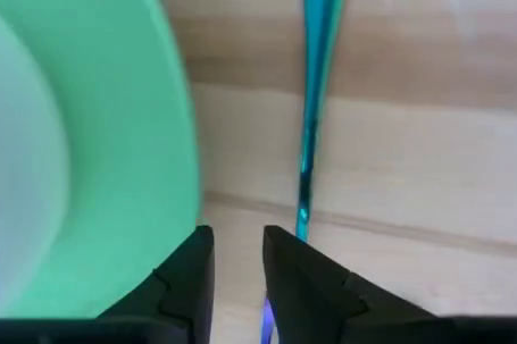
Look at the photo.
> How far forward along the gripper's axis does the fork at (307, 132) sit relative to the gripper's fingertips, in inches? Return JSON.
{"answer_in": 1.4}
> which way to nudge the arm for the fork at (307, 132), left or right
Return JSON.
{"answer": "right"}
